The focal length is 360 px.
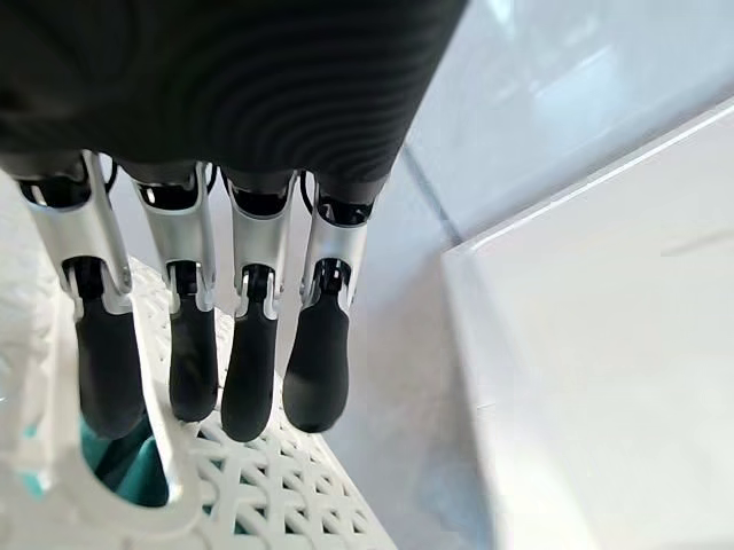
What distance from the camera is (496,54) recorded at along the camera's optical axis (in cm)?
39.0

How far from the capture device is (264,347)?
0.376 ft

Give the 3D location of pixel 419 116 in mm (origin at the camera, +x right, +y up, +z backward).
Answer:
(84, 216, -442)

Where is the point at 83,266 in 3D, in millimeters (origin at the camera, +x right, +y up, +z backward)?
(-65, 7, -89)

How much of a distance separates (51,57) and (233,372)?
9.2 centimetres

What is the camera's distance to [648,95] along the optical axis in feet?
1.194

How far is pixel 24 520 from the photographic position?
0.237ft

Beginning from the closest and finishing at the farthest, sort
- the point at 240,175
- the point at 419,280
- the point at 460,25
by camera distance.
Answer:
the point at 240,175, the point at 460,25, the point at 419,280

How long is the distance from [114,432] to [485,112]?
45.9 centimetres

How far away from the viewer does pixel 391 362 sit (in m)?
0.620

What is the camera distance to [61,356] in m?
0.103

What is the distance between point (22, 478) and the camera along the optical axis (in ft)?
0.257

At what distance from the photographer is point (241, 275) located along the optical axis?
0.357ft

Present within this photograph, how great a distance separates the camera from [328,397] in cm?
9.0

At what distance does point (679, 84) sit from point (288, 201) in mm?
459

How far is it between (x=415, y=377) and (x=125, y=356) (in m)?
0.557

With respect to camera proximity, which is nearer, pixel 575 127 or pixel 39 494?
pixel 39 494

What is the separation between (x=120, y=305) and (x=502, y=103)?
1.461 feet

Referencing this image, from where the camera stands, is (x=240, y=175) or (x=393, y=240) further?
(x=393, y=240)

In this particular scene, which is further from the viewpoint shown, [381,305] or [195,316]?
[381,305]

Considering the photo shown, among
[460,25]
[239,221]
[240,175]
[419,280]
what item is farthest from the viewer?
[419,280]

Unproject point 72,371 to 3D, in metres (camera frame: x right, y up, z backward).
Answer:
(-0.080, -0.023, -0.105)

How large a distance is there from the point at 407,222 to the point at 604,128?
0.786 feet
